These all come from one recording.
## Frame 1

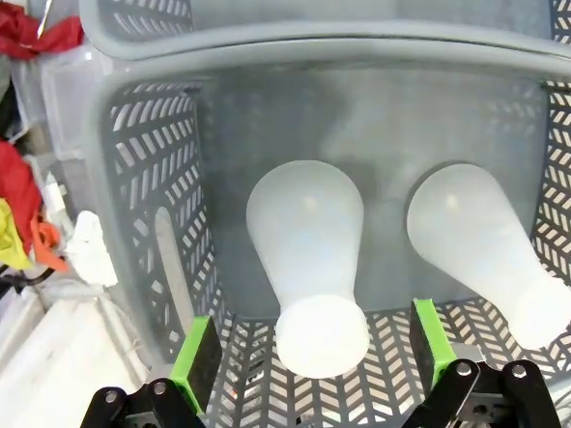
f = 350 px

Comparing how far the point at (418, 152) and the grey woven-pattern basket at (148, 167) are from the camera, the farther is the point at (418, 152).
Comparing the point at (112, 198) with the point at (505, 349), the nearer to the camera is the point at (112, 198).
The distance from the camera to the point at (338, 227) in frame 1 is nineteen centimetres.
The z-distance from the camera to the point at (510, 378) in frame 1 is eight centimetres.
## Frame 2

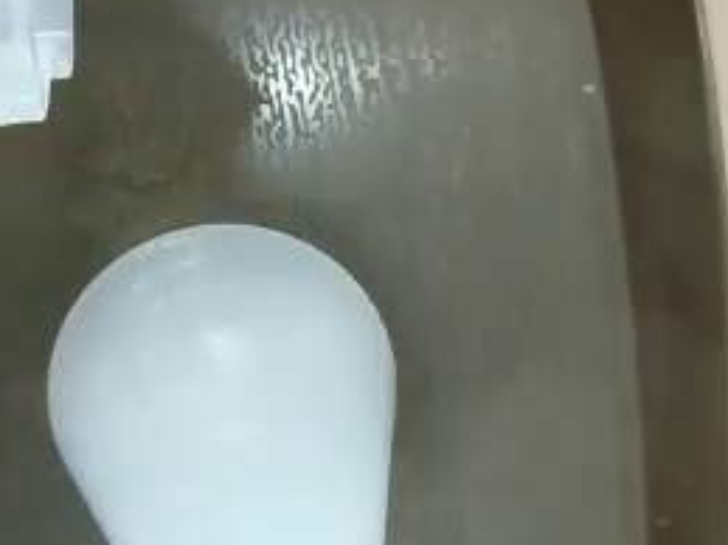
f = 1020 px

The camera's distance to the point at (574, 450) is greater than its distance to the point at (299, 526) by thirteen centimetres.
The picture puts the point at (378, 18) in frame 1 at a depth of twenty-one centimetres.
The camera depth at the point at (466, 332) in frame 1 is twenty-six centimetres.
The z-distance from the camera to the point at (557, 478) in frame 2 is twenty-eight centimetres.
